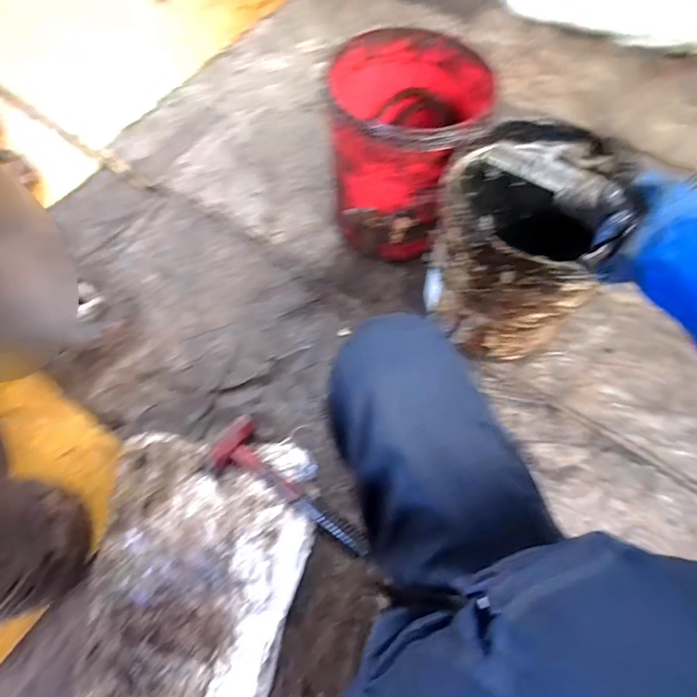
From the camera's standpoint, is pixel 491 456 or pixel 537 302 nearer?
pixel 491 456

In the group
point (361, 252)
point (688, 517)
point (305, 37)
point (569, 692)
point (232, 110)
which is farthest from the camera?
point (305, 37)

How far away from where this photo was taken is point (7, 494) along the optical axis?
571mm

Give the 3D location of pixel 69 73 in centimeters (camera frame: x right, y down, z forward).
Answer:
(-88.1, -86.8, 143.2)

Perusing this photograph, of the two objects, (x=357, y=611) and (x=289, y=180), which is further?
(x=289, y=180)

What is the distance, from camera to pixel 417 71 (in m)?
0.882

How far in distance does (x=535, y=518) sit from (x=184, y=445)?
642 millimetres

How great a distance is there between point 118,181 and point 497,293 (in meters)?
0.920

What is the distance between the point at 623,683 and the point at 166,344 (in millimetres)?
859

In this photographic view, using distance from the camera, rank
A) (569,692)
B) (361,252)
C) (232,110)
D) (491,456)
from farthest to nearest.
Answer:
(232,110) → (361,252) → (491,456) → (569,692)

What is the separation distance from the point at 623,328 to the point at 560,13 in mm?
1377

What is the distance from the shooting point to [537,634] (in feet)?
0.705

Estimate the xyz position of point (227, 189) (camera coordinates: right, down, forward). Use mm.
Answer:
(-292, -386, 1096)

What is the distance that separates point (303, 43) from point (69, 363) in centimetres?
108.7

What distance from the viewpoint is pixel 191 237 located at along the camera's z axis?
1.019 m

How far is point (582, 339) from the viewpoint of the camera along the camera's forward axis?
3.137 feet

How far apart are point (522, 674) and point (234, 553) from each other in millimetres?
610

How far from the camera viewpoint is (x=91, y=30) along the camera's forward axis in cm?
140.9

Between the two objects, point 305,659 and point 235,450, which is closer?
point 305,659

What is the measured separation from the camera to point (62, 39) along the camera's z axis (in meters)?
1.399

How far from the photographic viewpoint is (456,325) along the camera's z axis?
0.860m

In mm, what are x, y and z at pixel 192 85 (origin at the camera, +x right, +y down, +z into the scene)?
(-414, -697, 1203)

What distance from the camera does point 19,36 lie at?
4.479ft
